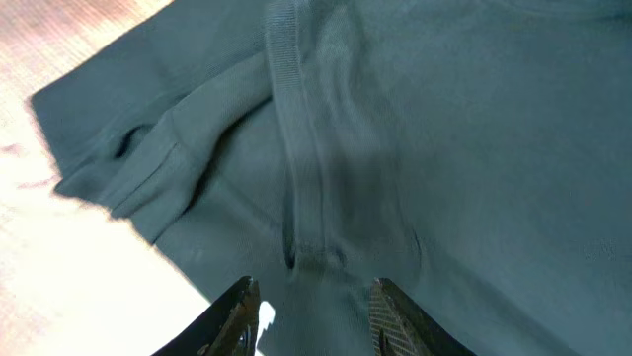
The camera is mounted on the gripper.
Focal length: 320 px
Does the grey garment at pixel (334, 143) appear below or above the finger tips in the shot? above
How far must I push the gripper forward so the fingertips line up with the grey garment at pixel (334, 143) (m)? 0.098
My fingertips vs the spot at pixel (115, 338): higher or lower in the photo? higher
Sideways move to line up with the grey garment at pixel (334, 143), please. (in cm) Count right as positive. 1.1
